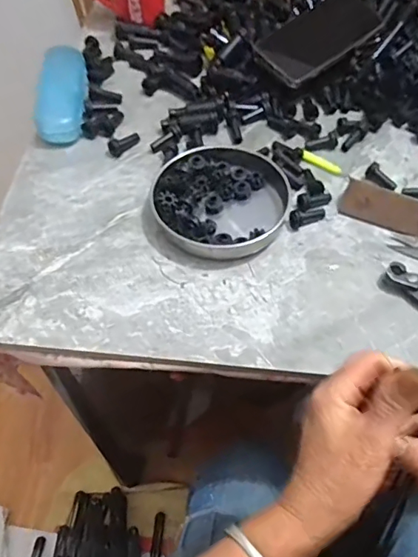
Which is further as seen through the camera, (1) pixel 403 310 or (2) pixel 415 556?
(2) pixel 415 556

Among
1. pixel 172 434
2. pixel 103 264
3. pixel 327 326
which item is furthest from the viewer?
pixel 172 434

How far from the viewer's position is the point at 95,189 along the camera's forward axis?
561mm

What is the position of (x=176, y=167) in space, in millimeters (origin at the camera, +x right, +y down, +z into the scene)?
(-32, -113, 548)

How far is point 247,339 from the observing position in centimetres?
43.7

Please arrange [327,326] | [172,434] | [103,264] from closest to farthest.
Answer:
[327,326]
[103,264]
[172,434]

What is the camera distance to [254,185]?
553 millimetres

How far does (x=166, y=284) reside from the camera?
478 millimetres

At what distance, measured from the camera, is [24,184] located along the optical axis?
0.572 m

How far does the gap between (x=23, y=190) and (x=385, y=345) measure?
41.5 cm

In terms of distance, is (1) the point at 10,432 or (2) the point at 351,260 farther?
(1) the point at 10,432

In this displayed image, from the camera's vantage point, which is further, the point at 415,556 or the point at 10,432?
the point at 10,432

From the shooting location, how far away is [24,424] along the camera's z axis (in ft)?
3.706

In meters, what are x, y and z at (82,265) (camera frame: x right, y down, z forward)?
(-0.122, -0.008, 0.494)

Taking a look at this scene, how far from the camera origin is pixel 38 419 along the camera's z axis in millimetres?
1130

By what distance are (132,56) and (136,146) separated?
0.169 m

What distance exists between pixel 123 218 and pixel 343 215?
0.235m

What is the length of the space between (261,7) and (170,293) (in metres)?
0.466

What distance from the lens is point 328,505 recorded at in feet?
0.866

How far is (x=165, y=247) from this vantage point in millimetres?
507

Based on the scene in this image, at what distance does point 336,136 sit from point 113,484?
854 millimetres

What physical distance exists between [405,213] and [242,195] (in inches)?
6.90

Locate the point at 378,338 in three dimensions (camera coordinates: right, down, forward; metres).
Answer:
(0.159, 0.057, 0.434)
